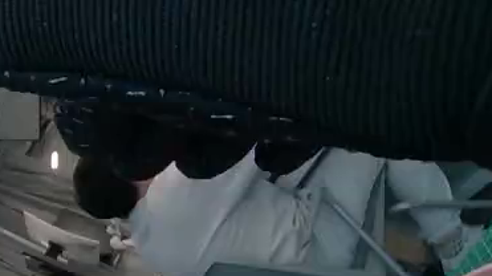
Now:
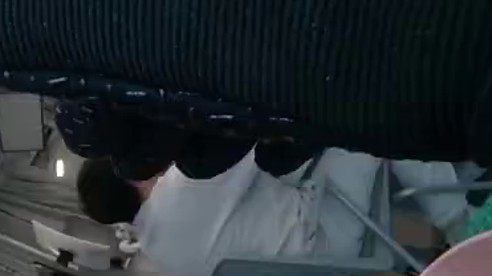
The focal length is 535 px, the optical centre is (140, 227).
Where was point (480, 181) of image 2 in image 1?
[476, 199]
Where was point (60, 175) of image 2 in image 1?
[54, 167]
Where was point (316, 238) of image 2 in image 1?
[309, 247]
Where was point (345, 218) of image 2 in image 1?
[340, 229]
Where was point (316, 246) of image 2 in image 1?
[308, 255]
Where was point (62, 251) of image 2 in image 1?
[52, 244]
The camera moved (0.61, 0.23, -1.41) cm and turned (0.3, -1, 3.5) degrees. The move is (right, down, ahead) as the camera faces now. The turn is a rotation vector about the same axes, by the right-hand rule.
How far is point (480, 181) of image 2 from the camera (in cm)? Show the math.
Match in image 1: (476, 199)
Lens distortion: small
Without the rotation = (476, 199) rotated by (-0.3, 1, -3.5) degrees = (487, 181)
Shift in x = 487 - 480 = 7 px, too small to triangulate
Depth ≈ 147.5 cm
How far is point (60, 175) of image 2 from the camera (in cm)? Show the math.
Match in image 1: (54, 167)
Lens distortion: small
Without the rotation = (54, 167) rotated by (-0.3, 1, -3.5) degrees = (60, 175)
Shift in x = 60 - 60 = 0 px, too small to triangulate
Depth ≈ 518.3 cm
